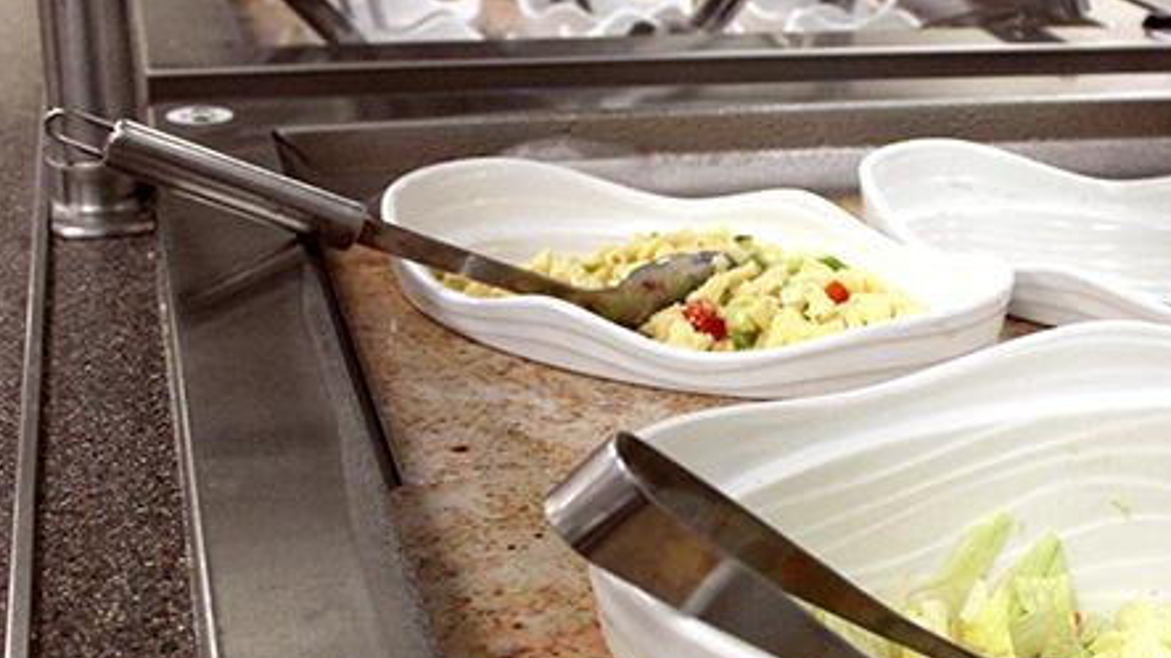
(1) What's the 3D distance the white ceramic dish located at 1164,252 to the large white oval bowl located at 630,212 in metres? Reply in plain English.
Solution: Straight-line distance, the white ceramic dish located at 1164,252 to the large white oval bowl located at 630,212: 0.26 metres.
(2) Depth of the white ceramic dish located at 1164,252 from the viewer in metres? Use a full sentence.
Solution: The distance between the lens and the white ceramic dish located at 1164,252 is 1.54 metres.
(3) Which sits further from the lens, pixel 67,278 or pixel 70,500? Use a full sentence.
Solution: Of pixel 70,500 and pixel 67,278, the camera is farther from pixel 67,278.
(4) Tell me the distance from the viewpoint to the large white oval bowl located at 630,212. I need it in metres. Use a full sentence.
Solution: The large white oval bowl located at 630,212 lies at roughly 1.50 metres from the camera.
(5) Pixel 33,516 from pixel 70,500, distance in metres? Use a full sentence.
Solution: The straight-line distance between pixel 33,516 and pixel 70,500 is 0.02 metres.
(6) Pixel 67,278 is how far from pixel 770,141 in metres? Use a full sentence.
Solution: The actual distance between pixel 770,141 and pixel 67,278 is close to 0.38 metres.
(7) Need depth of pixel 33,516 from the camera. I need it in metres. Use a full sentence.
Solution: Pixel 33,516 is at a depth of 1.16 metres.
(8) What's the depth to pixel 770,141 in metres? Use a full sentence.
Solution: In this image, the depth of pixel 770,141 is roughly 1.59 metres.
